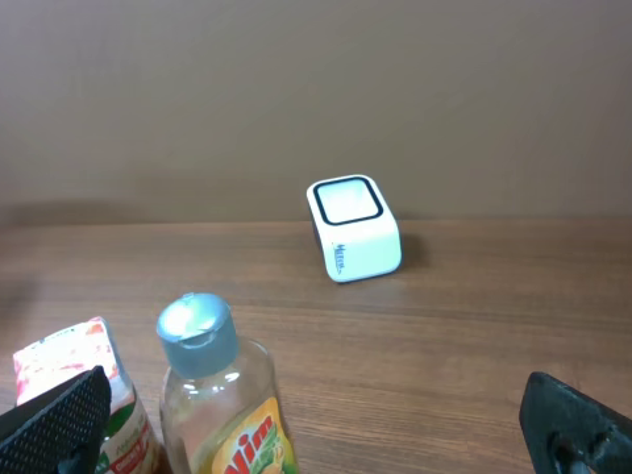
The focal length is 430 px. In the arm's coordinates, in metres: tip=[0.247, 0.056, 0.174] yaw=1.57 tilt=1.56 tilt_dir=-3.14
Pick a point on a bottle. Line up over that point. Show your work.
Bottle: pixel (224, 428)
Spot straight below the gripper: below the image
Gap right in the image: about -0.051 m
Gap up in the image: about 0.061 m
Image right, in the arm's axes = (cos(yaw), sin(yaw)) = (cos(1.57), sin(1.57)) = (0.001, 1.000)
Image up, in the arm's axes = (-sin(yaw), cos(yaw)) = (-1.000, 0.001)
Move = gap right * image right + gap up * image up = -0.051 * (0.001, 1.000) + 0.061 * (-1.000, 0.001) = (-0.061, -0.051) m
Target = tip + move = (0.247, 0.056) + (-0.061, -0.051) = (0.186, 0.005) m
Distance to move = sqrt((-0.061)^2 + (-0.051)^2) = 0.080 m
Already lined up (within 0.02 m)? 0.080 >= 0.02, so no
